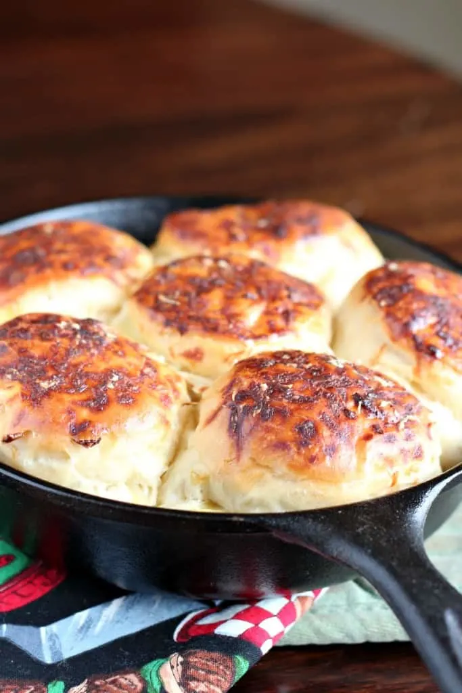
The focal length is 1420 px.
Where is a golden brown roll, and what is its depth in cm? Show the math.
Position in the image: (302, 438)
Edges: (176, 459), (431, 423)
Apparent span = sqrt((431 - 176)**2 + (459 - 423)**2) = 258 px
Real span ~ 9.5 cm
Distance = focal length * real span / apparent span = 1420 * 9.5 / 258 = 52.3 cm
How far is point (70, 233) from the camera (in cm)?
65.7
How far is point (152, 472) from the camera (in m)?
0.534
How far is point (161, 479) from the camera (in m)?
0.541
